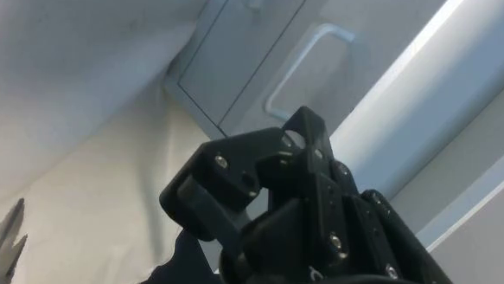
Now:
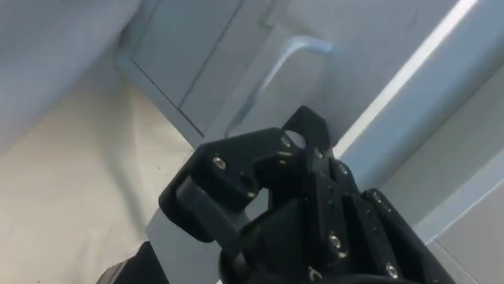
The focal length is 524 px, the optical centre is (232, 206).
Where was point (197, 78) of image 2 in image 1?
[237, 101]
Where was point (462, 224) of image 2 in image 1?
[456, 267]
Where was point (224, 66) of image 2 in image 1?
[261, 91]
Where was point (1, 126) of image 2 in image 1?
[65, 134]
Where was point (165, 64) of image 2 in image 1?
[208, 89]
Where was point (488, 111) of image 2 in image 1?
[486, 129]
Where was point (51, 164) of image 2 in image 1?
[95, 175]
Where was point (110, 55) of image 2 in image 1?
[159, 81]
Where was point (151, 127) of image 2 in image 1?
[182, 151]
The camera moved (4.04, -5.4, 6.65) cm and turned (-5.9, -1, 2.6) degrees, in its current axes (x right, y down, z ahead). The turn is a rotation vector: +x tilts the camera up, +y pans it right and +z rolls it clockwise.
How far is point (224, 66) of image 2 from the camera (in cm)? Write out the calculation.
In image 1: (261, 91)
Lens distortion: small
Without the rotation = (261, 91) rotated by (5.9, 1, -2.6) degrees = (265, 31)
Disparity in x = 265 - 224 = 41 px
Pixels from centre = 265 - 232 = 33 px
Depth = (focal length × move right - pixels from centre × move ahead) / disparity = (524 × 4.04 - 33 × 6.65) / 41 = (2116.96 - 219.45) / 41 = 1897.51 / 41 = 46.3 cm
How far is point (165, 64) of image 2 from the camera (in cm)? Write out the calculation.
In image 1: (208, 89)
Lens distortion: small
Without the rotation = (208, 89) rotated by (5.9, 1, -2.6) degrees = (210, 32)
Disparity in x = 210 - 165 = 45 px
Pixels from centre = 210 - 232 = -22 px
Depth = (focal length × move right - pixels from centre × move ahead) / disparity = (524 × 4.04 - (-22) × 6.65) / 45 = (2116.96 - (-146.3)) / 45 = 2263.26 / 45 = 50.3 cm
